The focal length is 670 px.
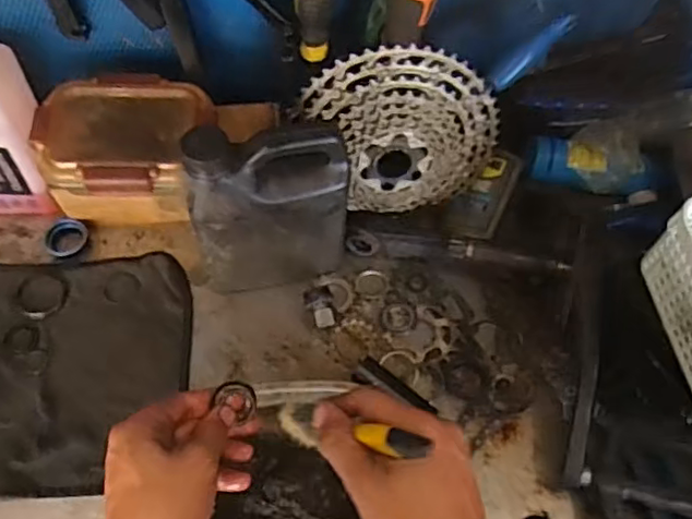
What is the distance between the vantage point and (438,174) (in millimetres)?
622

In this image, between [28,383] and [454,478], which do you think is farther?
[28,383]

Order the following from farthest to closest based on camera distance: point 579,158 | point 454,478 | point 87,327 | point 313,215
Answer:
point 579,158 > point 87,327 > point 313,215 > point 454,478

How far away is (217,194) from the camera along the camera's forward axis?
508 mm

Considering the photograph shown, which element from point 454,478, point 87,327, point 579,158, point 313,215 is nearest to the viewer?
point 454,478

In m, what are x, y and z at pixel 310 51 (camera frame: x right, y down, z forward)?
(-0.029, -0.169, 0.548)

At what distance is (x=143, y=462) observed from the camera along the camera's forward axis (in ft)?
1.354

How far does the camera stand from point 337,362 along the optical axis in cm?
61.3

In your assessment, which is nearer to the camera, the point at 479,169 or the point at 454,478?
the point at 454,478

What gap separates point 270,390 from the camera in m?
0.572

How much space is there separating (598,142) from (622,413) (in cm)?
26.7

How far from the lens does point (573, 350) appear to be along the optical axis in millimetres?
581

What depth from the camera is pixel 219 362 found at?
60.4 cm

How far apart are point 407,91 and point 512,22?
130mm

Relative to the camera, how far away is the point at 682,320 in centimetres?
50.5

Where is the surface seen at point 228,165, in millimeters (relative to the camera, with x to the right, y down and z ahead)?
(-86, -69, 494)

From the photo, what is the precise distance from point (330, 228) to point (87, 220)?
0.821ft

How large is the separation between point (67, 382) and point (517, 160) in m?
0.465

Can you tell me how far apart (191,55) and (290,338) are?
0.868 feet

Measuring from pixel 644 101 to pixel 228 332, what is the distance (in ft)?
1.527

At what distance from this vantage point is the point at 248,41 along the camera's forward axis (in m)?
0.591

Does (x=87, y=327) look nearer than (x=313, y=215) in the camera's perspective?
No

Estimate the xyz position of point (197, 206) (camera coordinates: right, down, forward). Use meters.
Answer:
(-0.115, -0.041, 0.520)
